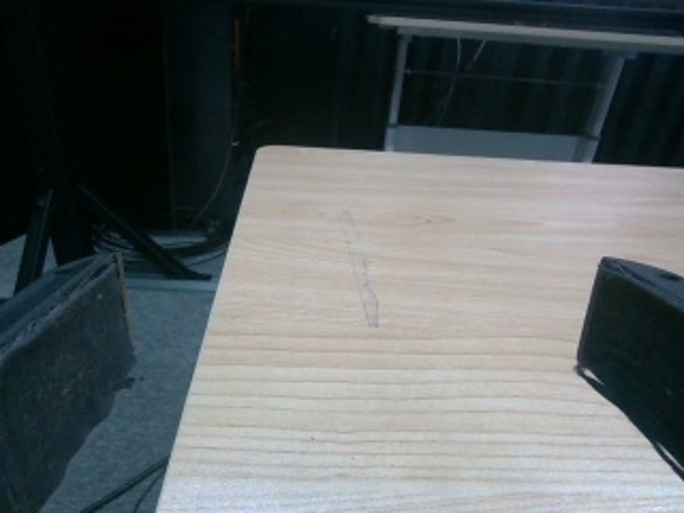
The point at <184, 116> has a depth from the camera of 133.1 centimeters.
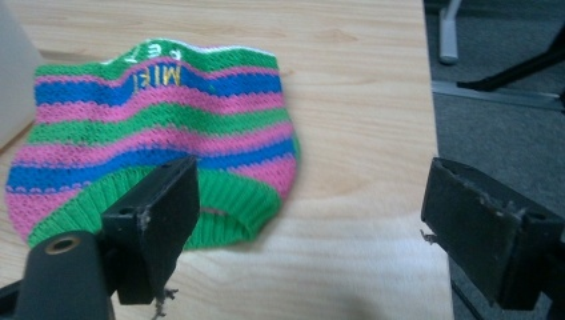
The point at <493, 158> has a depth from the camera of 92.5 centimeters.
